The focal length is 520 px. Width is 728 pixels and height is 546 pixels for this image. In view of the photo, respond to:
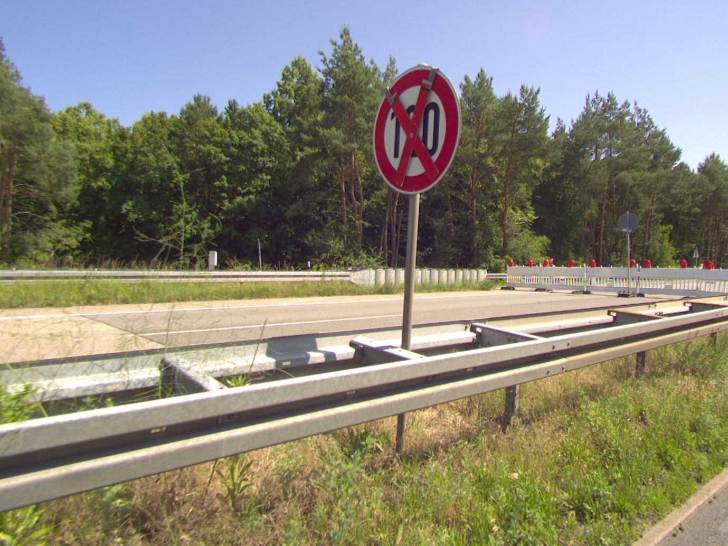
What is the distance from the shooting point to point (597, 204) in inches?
2030

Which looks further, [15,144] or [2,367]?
[15,144]

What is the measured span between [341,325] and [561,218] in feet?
143

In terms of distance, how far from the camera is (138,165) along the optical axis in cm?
3950

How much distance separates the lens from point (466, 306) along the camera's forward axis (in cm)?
1329

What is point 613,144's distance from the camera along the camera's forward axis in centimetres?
4623

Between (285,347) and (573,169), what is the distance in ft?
150

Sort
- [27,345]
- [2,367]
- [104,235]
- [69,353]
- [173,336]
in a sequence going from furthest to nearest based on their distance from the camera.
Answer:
1. [104,235]
2. [173,336]
3. [27,345]
4. [69,353]
5. [2,367]

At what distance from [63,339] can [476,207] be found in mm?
36502

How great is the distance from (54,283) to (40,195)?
1051 inches

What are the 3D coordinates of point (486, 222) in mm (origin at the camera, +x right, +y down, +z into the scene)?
(9611, -3830, 41023)

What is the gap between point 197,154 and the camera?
39.3 metres

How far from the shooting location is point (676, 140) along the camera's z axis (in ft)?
176

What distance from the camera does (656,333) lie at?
536 centimetres

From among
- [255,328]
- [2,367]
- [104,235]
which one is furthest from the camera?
[104,235]

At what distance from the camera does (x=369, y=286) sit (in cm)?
1922

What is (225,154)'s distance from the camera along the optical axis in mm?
37326

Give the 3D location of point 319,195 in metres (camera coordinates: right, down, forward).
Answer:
(-2.95, -4.92, 34.46)

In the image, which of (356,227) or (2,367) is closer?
(2,367)

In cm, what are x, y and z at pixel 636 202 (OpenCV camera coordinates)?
(2880, -715, 5530)

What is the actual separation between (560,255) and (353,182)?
2259 cm

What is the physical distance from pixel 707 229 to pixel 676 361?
75.4 meters

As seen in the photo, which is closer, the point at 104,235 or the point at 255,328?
the point at 255,328
